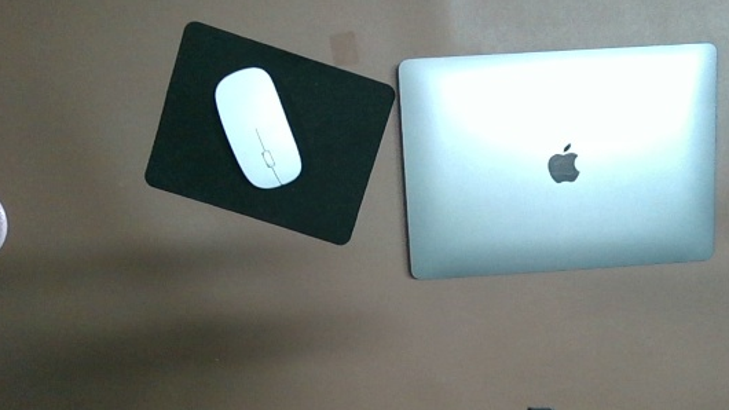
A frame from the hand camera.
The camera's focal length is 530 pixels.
**Estimate the actual length of the silver-grey laptop at <553, 160>. A rough figure will do.**
Roughly 30 centimeters.

**Width of the silver-grey laptop at <553, 160> greater than 9 centimeters?**
Yes.

**camera to the silver-grey laptop at <553, 160> distance pls
A rough figure will do.**
Roughly 51 centimeters.

